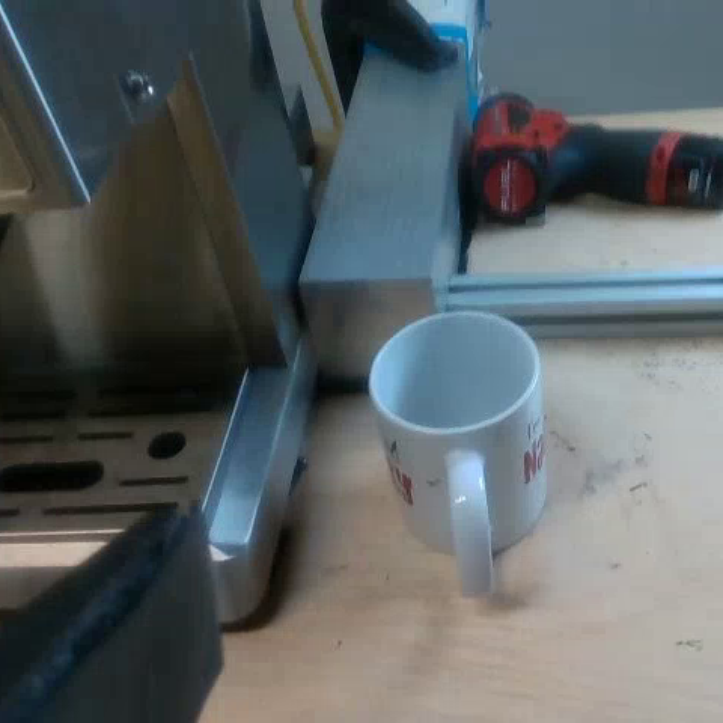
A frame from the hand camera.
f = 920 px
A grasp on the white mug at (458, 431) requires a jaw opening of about 3 inches.
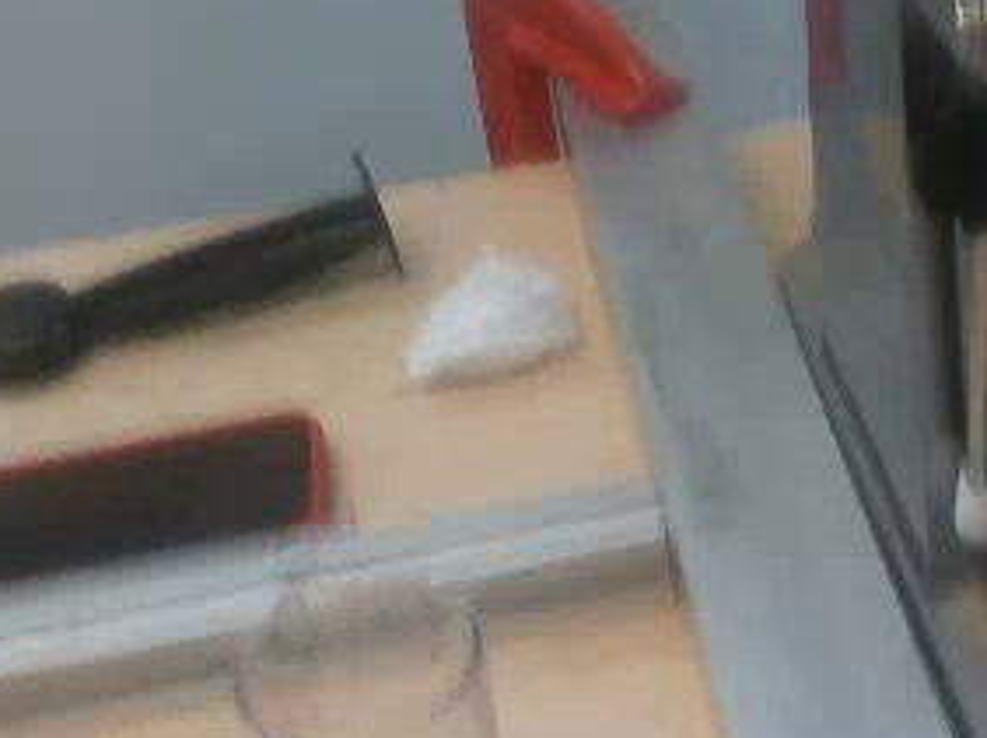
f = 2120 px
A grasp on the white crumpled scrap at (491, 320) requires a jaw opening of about 2 inches.
